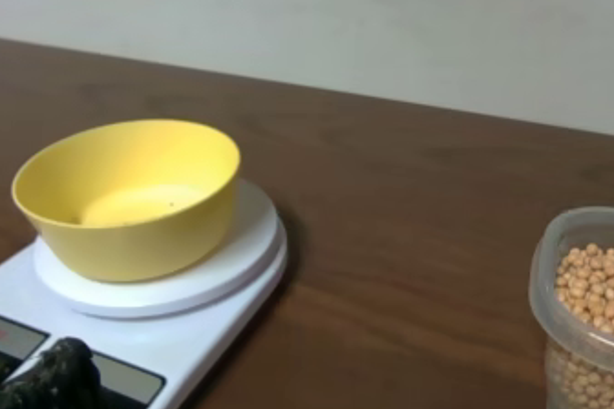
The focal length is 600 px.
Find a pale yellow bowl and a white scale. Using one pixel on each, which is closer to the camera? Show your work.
Pale yellow bowl: pixel (123, 192), depth ≈ 37.0 cm
White scale: pixel (159, 327), depth ≈ 30.7 cm
Compare the depths: 30.7 < 37.0
Closer: white scale
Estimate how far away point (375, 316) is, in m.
0.354
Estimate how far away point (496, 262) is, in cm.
40.3
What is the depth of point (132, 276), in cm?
30.3
